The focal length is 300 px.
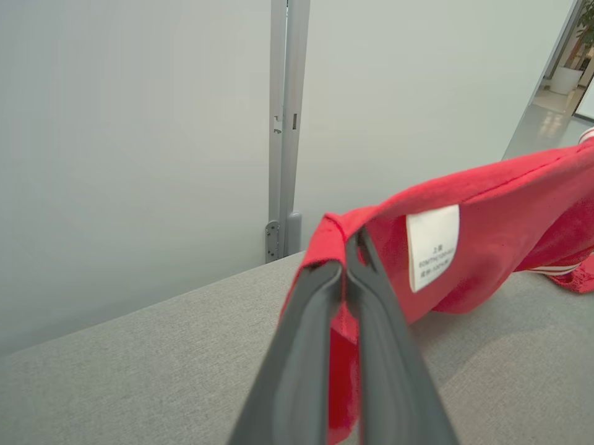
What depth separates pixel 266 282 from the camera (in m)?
0.446

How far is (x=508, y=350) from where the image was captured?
1.160 ft

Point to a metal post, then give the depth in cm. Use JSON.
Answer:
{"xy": [289, 122], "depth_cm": 65.0}

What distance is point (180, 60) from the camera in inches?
19.56

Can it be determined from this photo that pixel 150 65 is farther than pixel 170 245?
No

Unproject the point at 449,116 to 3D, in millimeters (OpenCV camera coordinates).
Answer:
(482, -337, 894)

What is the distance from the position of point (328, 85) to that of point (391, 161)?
33.2 centimetres

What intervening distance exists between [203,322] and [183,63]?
0.409 meters

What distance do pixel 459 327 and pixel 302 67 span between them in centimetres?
54.2

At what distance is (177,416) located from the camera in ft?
0.954

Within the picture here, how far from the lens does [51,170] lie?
49.6 centimetres

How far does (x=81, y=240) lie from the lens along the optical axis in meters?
0.575

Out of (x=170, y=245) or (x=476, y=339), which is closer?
(x=476, y=339)

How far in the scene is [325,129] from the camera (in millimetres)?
704

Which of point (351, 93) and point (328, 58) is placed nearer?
point (328, 58)

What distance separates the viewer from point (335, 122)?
0.706 m

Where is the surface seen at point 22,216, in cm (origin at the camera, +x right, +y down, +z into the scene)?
(-43.9, -1.1, 51.0)

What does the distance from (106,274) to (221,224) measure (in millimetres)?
240
